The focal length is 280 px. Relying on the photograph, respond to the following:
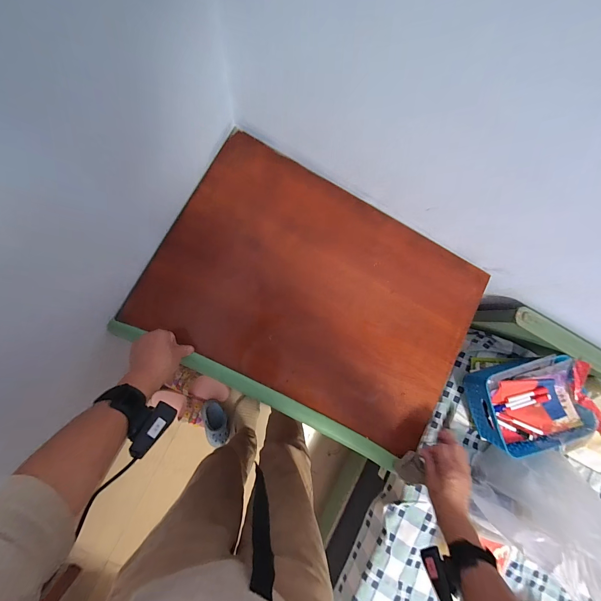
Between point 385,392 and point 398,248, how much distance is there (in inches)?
11.77

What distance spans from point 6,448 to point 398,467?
0.63 m

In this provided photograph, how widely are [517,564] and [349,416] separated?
689mm

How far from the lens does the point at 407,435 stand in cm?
55.9

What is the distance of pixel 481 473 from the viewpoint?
27.58 inches

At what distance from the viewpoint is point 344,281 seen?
57.1cm

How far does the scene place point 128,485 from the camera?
1017mm

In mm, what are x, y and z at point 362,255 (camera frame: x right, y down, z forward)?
(129, -94, 577)

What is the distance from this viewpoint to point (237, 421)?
1.05 m

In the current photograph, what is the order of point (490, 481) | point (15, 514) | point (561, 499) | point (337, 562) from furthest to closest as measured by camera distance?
point (337, 562) → point (490, 481) → point (561, 499) → point (15, 514)

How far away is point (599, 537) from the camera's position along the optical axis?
0.54m

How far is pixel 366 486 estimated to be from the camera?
2.978ft

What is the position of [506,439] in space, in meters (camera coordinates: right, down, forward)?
(0.478, 0.324, 0.648)

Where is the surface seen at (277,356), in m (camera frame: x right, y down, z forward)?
(-0.045, 0.110, 0.548)

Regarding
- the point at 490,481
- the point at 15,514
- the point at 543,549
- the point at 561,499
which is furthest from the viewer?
the point at 490,481

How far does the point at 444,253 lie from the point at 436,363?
0.761 ft

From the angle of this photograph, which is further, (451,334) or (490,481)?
(490,481)

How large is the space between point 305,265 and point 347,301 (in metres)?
0.11

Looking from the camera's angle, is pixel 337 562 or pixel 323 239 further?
pixel 337 562

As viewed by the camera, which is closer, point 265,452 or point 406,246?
point 406,246

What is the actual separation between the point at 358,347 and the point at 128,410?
405mm

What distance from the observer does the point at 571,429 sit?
2.129 feet

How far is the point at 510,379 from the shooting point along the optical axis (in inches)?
25.99
